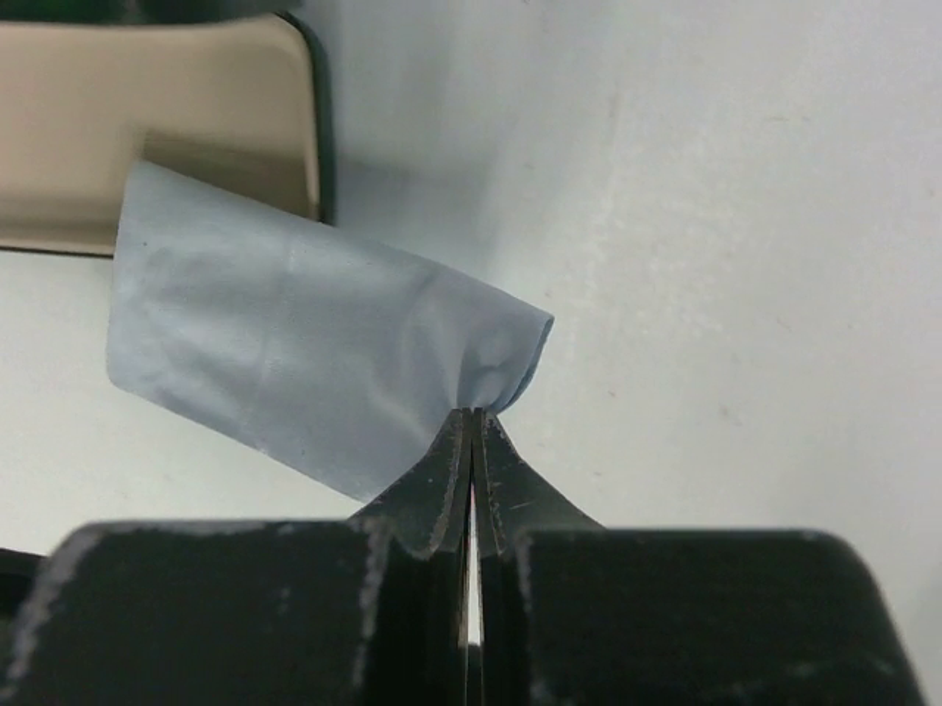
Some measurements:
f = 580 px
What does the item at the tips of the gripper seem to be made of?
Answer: It seems to be made of soft fabric.
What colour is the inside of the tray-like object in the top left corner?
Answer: It is beige.
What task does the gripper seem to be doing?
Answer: Folding or moving a cloth
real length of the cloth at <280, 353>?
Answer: 9.7 centimetres
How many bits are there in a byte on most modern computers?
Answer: Eight bits
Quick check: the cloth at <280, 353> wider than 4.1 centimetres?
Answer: yep
